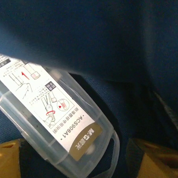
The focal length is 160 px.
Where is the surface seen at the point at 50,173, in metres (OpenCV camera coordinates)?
(-0.025, 0.054, 0.097)

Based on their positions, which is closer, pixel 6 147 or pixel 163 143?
pixel 6 147

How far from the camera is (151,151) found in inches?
3.00

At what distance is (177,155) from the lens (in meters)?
0.073

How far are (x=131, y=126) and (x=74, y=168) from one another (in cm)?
5.4

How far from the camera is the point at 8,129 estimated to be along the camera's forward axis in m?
0.097

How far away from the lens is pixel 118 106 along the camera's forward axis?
0.119 metres

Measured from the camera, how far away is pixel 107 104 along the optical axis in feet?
0.388

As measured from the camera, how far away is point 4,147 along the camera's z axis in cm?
7.6

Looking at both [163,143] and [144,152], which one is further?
[163,143]

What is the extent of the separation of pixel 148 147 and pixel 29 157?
68 millimetres

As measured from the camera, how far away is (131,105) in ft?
0.395

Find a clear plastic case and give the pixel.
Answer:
(42, 114)

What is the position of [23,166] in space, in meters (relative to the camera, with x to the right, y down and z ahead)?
(-0.036, 0.042, 0.082)

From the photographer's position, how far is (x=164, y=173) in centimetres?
5.9

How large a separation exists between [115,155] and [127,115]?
30 mm

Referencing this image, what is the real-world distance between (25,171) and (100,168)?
48mm
